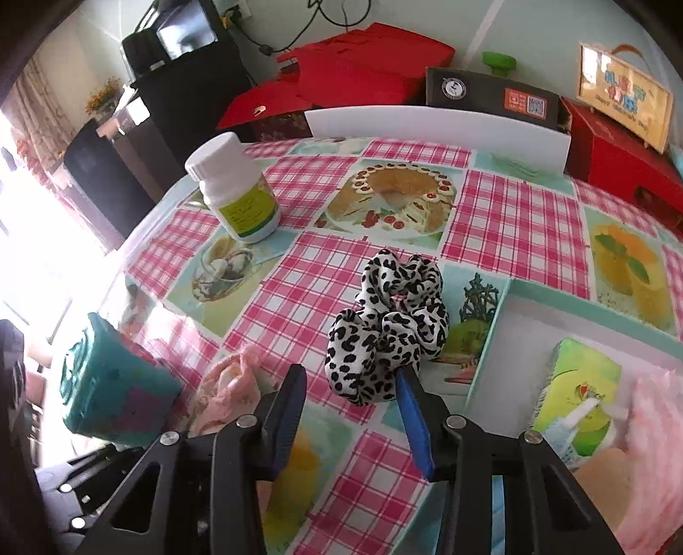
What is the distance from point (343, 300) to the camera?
0.600 ft

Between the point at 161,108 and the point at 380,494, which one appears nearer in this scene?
the point at 380,494

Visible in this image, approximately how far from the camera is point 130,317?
24.0 centimetres

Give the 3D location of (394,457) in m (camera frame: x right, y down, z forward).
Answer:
(0.027, 0.092, 0.113)

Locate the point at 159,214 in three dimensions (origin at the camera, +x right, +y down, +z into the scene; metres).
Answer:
(-0.309, -0.114, 0.370)

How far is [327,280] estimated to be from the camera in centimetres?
19.8

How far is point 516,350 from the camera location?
0.125m

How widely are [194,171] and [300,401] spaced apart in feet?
0.624

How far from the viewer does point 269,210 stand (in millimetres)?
236

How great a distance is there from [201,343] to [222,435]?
0.490 feet

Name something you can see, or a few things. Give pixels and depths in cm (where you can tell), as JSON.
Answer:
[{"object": "teal tray", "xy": [500, 316]}, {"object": "green packet", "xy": [578, 386]}, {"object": "black-and-white leopard scrunchie", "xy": [387, 316], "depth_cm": 12.7}, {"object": "fluffy pink cloth", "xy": [657, 429]}]

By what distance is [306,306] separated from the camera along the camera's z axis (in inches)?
7.37

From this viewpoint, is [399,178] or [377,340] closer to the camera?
[377,340]

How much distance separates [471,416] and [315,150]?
34.4cm

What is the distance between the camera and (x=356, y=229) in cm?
22.3

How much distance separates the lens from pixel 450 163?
24.8cm

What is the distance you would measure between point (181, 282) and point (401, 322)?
236 millimetres

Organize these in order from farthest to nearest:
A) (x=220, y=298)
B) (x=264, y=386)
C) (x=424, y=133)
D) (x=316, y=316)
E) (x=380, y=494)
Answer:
(x=424, y=133) → (x=220, y=298) → (x=316, y=316) → (x=264, y=386) → (x=380, y=494)
